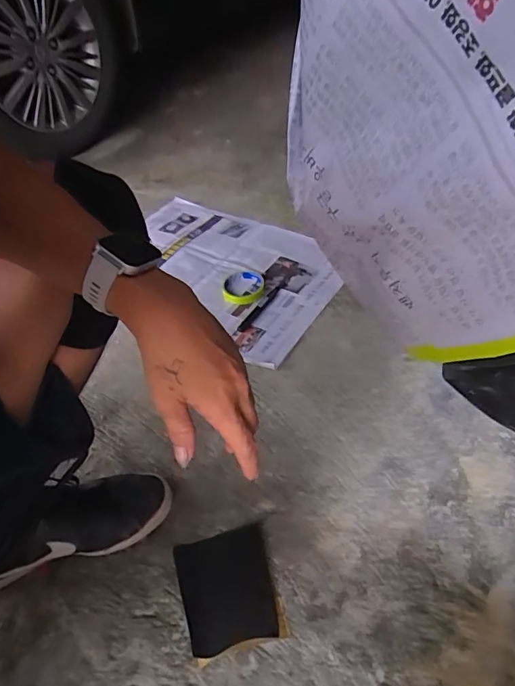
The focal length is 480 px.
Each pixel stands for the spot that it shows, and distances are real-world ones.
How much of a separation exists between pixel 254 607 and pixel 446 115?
550 mm

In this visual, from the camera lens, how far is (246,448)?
0.399 m

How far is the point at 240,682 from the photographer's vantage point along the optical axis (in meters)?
0.530

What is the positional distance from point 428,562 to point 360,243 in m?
0.514

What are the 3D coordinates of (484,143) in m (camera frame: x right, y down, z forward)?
(0.079, -0.070, 0.169)

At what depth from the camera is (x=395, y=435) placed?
0.733m

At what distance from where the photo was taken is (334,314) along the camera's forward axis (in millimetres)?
909

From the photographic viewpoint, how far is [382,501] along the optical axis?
0.662 m

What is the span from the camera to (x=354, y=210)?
227 millimetres

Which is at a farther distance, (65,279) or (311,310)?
(311,310)

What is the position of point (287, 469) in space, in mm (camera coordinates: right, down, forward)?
(44, 185, 709)

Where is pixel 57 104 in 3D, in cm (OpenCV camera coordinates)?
(-55.8, -66.7, 133.6)

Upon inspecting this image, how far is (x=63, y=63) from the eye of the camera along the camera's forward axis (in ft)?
4.278

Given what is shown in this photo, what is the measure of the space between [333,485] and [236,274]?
495mm

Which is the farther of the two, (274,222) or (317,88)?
(274,222)

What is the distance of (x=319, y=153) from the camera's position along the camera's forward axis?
0.779 feet

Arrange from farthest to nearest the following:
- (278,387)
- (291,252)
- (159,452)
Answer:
(291,252)
(278,387)
(159,452)

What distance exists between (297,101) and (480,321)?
0.147 meters

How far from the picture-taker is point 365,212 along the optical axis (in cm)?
22.2

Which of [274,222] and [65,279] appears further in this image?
[274,222]

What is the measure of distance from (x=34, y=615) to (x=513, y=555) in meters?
0.598

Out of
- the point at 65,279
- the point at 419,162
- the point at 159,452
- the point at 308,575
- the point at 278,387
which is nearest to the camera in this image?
the point at 419,162

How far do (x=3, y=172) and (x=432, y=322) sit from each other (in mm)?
338
